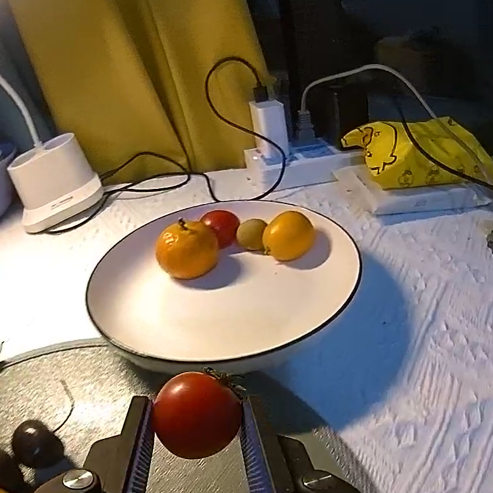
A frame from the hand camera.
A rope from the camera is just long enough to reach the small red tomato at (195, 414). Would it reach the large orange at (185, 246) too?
no
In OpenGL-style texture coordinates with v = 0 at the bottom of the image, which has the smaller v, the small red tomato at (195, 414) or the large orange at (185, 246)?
the small red tomato
